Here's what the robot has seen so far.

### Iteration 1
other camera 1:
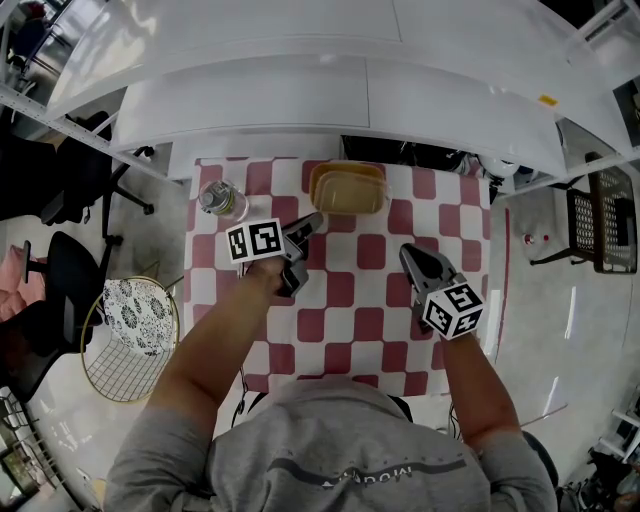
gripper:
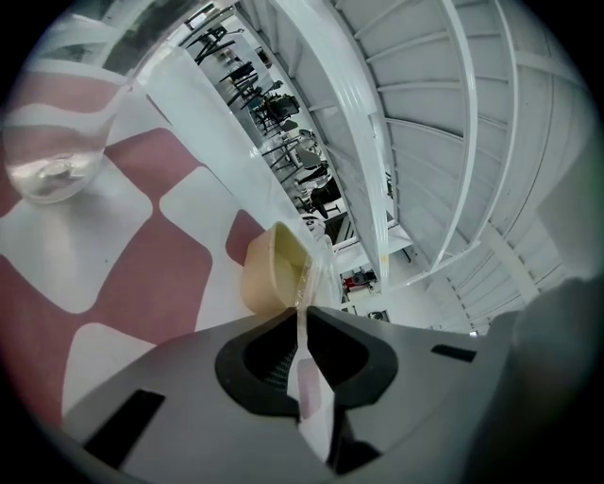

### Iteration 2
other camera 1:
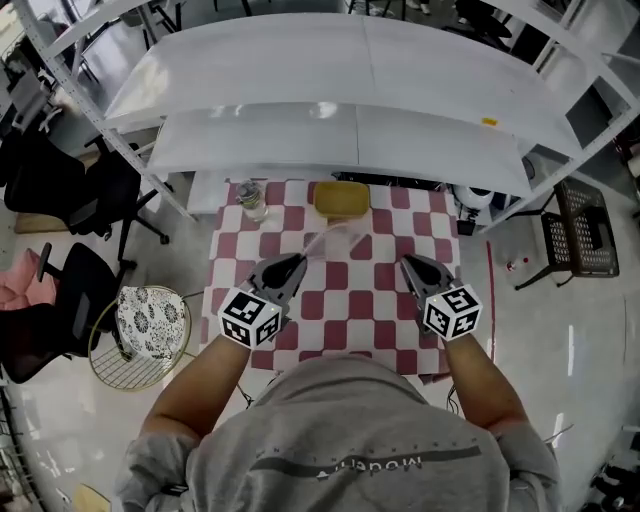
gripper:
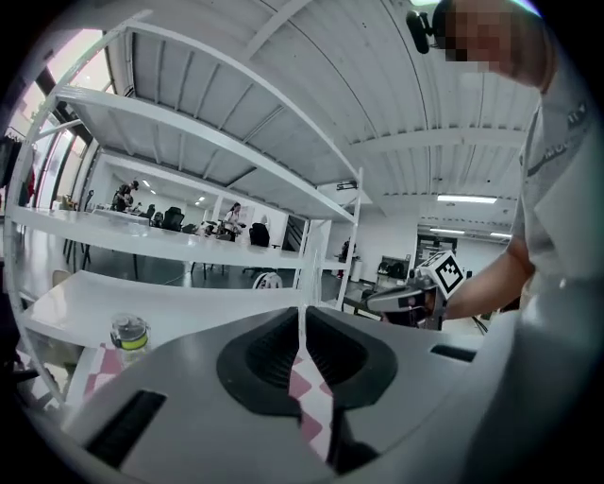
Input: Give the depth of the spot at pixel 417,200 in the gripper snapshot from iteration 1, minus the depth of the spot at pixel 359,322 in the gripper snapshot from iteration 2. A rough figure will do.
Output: 706 millimeters
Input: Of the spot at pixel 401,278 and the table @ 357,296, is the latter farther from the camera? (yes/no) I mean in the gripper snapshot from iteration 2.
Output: No
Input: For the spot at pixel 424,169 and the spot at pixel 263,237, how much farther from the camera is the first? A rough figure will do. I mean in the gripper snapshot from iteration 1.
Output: Approx. 427 millimeters
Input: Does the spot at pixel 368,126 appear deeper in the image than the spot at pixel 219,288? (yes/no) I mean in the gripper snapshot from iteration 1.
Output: Yes
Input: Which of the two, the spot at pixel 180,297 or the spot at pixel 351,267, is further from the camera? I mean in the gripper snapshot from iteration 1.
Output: The spot at pixel 351,267
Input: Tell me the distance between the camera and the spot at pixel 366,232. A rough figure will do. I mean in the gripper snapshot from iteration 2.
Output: Approx. 4612 millimeters
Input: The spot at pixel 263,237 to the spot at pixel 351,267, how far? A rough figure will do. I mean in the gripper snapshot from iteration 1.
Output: Approx. 1500 millimeters
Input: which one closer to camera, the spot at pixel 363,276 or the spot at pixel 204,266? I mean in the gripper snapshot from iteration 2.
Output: The spot at pixel 204,266
